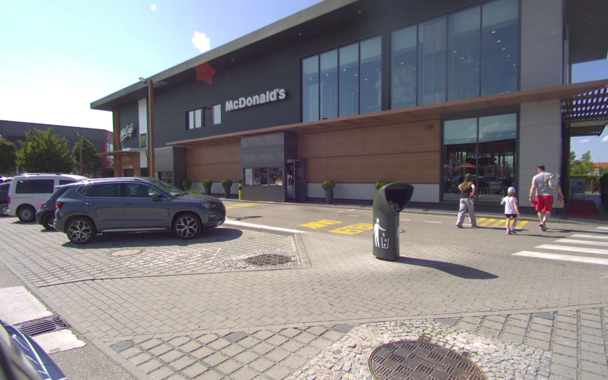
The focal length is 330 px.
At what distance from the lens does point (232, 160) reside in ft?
73.7

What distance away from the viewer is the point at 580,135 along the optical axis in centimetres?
2224

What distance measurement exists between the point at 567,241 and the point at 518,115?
20.6 ft

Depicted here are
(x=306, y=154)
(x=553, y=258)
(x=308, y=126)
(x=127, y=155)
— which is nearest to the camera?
(x=553, y=258)

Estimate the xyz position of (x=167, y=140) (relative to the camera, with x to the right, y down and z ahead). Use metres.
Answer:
(-11.66, -4.10, 27.89)

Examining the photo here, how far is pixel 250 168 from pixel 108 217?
11.7 m

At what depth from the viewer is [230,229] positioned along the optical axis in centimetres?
1017

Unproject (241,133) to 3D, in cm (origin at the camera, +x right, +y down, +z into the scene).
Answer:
(-415, -361, 2168)

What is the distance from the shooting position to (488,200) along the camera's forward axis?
1295cm

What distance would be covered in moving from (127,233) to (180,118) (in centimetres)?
2007

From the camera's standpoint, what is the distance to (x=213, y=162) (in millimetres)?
23757

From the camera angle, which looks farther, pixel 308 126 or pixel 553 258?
pixel 308 126

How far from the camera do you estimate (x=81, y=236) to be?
813 centimetres

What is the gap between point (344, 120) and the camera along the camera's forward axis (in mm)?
14793

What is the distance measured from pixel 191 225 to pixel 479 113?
1120 centimetres

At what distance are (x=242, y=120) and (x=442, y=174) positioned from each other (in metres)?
13.1

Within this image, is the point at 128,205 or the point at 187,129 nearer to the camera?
the point at 128,205

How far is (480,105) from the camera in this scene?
40.6 ft

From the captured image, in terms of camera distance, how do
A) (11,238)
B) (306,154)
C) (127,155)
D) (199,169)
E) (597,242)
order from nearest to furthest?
(597,242) → (11,238) → (306,154) → (199,169) → (127,155)

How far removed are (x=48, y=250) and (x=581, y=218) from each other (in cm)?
1544

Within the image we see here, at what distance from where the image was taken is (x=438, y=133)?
45.3 feet

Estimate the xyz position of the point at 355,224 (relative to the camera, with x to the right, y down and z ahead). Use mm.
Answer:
(1706, 1123, 11103)
